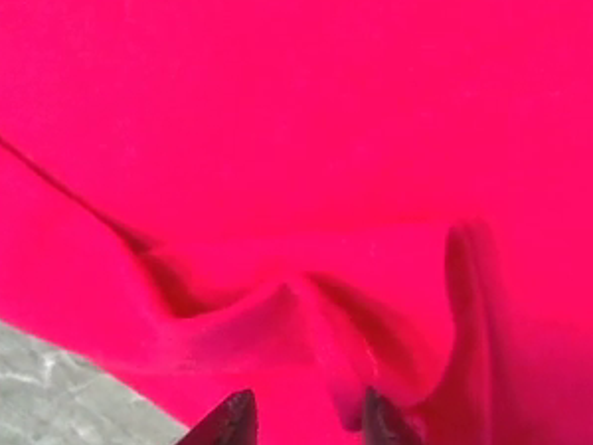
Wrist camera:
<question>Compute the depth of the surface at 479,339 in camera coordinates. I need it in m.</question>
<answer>Roughly 0.161 meters from the viewpoint.</answer>
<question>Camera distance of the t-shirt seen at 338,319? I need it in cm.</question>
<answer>Looks like 16.4 centimeters.</answer>
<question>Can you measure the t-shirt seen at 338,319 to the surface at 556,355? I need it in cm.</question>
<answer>The distance is about 4.7 centimeters.</answer>
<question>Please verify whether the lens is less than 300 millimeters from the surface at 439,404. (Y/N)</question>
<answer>Y</answer>
